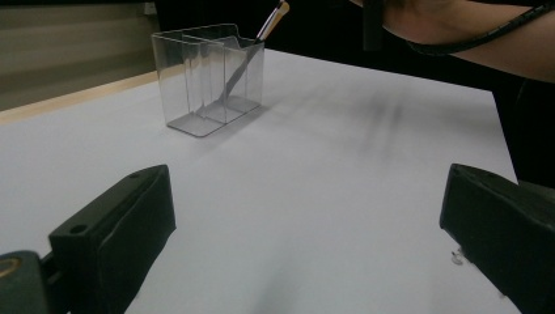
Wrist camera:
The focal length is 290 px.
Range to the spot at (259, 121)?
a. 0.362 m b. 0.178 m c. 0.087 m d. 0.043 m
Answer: a
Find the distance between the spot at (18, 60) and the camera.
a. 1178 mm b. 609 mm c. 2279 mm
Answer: a
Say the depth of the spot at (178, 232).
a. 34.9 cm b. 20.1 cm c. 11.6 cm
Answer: b
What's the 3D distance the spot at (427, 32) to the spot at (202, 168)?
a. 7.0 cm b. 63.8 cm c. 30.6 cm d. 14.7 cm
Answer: c
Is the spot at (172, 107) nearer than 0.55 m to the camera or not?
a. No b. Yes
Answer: b
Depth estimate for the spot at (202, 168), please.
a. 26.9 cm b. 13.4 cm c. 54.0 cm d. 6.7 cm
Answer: a
